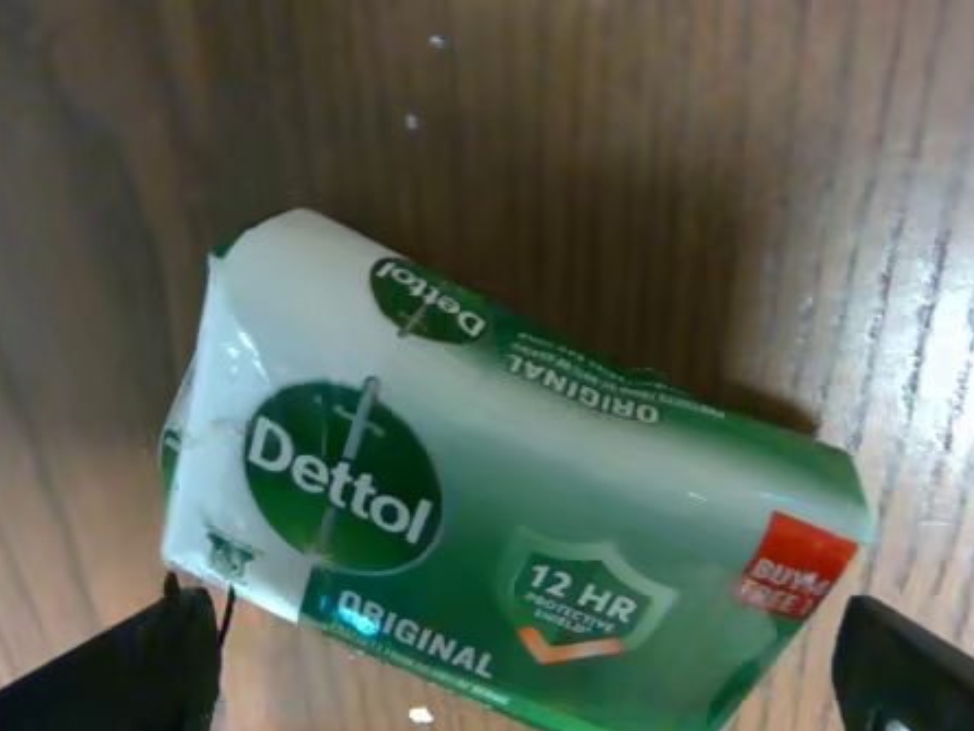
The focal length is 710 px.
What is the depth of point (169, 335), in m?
0.122
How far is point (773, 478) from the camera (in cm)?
8.0
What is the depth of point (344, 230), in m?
0.095
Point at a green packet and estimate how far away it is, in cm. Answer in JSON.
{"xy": [467, 495], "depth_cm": 8.4}
